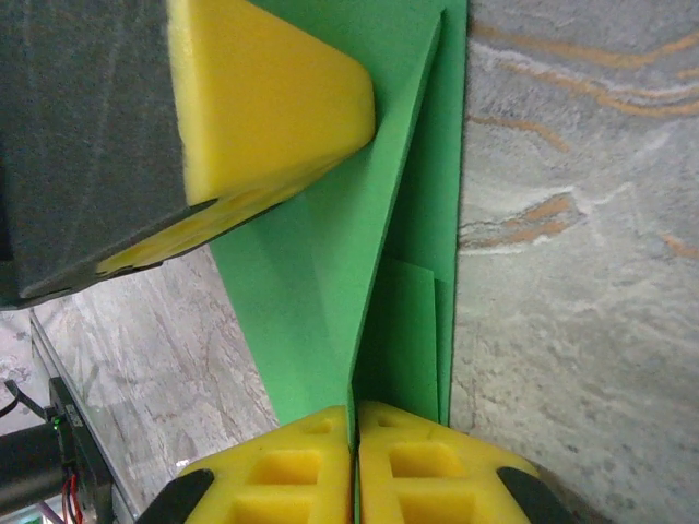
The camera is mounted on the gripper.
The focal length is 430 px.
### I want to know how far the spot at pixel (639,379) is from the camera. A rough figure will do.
58 millimetres.

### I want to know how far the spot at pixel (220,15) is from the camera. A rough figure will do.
64 millimetres.

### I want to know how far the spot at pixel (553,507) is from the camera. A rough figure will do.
54 millimetres.

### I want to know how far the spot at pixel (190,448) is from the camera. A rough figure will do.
186 millimetres.

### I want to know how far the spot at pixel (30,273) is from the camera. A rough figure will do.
69 millimetres.

